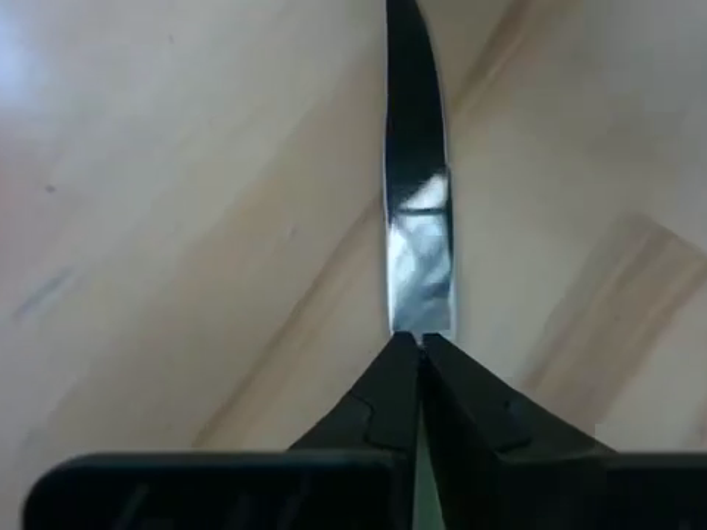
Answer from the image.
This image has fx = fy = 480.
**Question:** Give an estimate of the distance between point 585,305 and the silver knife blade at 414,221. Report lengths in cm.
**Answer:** 5.1

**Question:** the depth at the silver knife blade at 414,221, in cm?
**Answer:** 12.6

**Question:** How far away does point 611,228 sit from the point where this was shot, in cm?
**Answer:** 13.0

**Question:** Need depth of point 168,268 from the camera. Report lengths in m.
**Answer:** 0.125

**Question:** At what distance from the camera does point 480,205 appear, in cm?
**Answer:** 13.1

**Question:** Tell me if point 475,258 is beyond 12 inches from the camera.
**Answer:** Nope.

